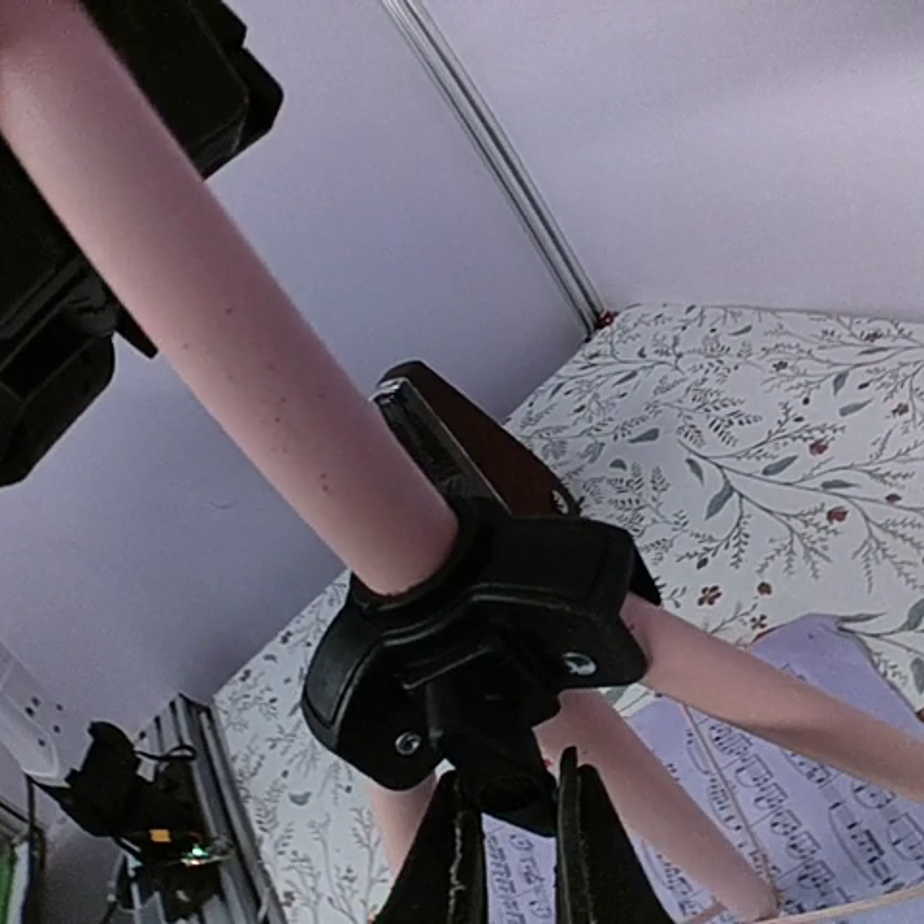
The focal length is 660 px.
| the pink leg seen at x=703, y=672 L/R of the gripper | right |
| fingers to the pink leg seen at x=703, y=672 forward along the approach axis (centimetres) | 1.3 |
